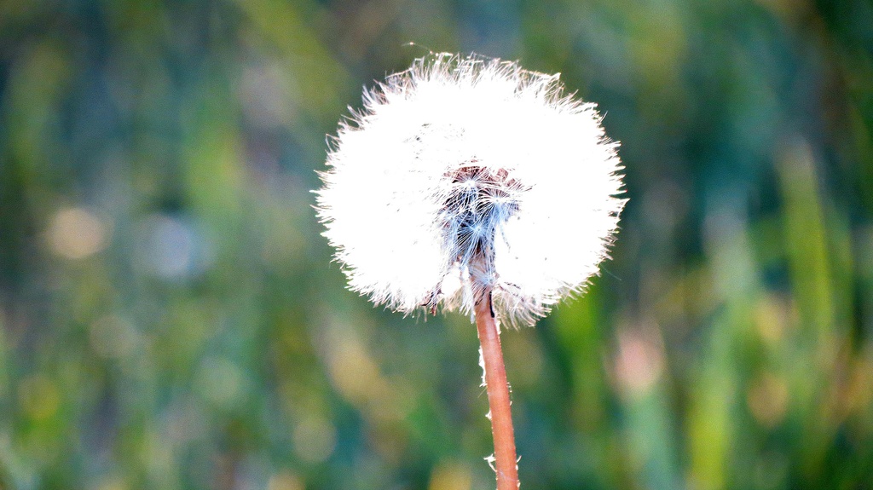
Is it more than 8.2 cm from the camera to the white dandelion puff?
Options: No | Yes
Yes

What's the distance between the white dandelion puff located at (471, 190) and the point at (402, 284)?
1.7 cm

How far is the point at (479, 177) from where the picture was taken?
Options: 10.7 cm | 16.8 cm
16.8 cm

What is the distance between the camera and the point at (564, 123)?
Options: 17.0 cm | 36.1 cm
17.0 cm

